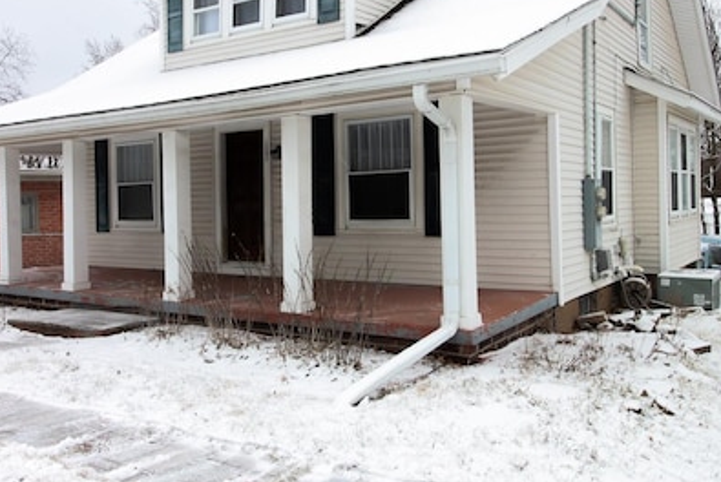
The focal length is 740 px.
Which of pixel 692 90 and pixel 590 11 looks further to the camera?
pixel 692 90

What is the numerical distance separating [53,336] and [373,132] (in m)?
4.50

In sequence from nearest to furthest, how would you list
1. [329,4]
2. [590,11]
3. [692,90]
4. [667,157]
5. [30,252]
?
1. [590,11]
2. [329,4]
3. [667,157]
4. [692,90]
5. [30,252]

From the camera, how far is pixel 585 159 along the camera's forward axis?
9.28m

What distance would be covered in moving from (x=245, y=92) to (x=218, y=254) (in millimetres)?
4022

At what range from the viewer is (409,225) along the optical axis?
9211 millimetres

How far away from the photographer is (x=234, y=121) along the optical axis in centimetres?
827

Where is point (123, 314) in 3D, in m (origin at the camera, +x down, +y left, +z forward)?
(0.90, 2.90, 9.02)

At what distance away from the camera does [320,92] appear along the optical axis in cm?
670

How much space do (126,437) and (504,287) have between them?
501 centimetres

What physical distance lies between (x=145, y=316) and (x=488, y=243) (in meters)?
4.16

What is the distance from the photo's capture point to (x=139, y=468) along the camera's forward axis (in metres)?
4.31

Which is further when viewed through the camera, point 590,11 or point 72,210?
point 72,210

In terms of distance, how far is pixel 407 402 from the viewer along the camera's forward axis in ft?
18.2

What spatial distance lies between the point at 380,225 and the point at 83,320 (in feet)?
12.3

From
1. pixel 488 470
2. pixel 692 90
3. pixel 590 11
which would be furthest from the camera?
pixel 692 90

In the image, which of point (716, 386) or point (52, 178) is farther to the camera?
point (52, 178)

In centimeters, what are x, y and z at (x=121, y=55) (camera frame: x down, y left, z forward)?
(-361, 466, 1422)

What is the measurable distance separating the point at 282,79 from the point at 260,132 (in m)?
3.38

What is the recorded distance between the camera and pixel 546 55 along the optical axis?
26.5 feet

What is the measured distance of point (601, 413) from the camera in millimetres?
5292

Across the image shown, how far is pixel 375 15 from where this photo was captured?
9578 mm

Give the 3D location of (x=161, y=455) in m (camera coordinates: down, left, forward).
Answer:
(1.31, 1.22, 4.55)
